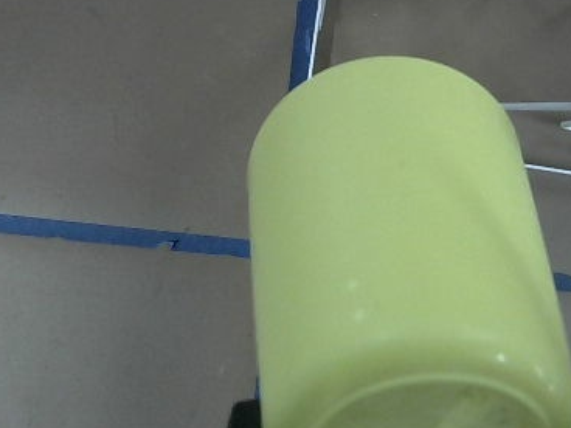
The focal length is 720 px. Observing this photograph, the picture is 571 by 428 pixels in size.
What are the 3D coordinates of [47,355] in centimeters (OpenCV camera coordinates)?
(-12.4, 7.4, 39.6)

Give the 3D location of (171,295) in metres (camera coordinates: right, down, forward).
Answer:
(-0.060, 0.043, 0.392)

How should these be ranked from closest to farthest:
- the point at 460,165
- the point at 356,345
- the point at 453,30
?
the point at 356,345 → the point at 460,165 → the point at 453,30

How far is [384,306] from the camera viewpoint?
12.4 centimetres

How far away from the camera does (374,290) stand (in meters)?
0.127

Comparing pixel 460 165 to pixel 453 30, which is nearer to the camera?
pixel 460 165

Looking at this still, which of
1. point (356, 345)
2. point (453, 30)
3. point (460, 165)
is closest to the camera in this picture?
point (356, 345)

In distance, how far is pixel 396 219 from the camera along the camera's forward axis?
0.135m

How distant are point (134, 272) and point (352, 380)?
0.931ft

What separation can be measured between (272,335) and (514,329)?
4.6cm

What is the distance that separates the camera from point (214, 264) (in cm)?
39.0

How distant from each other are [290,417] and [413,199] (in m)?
0.046

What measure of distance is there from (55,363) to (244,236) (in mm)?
119

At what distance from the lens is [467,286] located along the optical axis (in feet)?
0.413

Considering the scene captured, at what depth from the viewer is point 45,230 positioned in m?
0.390

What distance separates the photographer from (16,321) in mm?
395

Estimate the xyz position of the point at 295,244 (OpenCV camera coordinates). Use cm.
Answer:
(0.2, 0.6, 14.4)

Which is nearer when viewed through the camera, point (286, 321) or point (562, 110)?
point (286, 321)

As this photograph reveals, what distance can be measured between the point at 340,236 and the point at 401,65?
0.051 metres

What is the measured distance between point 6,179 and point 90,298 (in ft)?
0.246

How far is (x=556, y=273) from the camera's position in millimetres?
386

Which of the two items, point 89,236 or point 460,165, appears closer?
point 460,165

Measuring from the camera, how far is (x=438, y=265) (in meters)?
0.128
